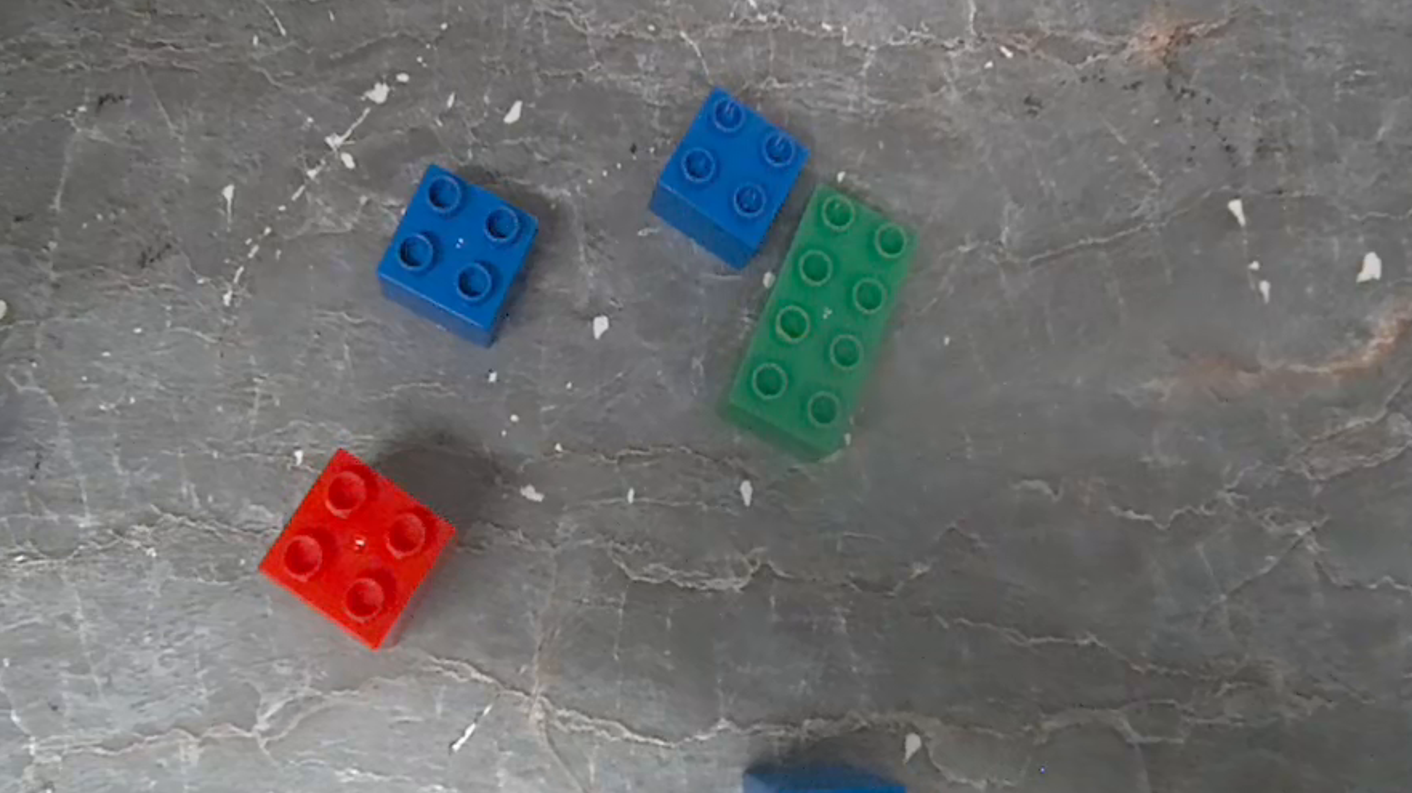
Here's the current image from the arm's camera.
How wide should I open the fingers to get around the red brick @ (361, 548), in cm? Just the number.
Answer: 3.2
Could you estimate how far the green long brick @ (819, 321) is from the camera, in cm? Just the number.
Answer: 28.9
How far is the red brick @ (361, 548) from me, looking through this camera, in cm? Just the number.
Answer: 24.6
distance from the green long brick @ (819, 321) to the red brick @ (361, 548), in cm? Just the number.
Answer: 12.9
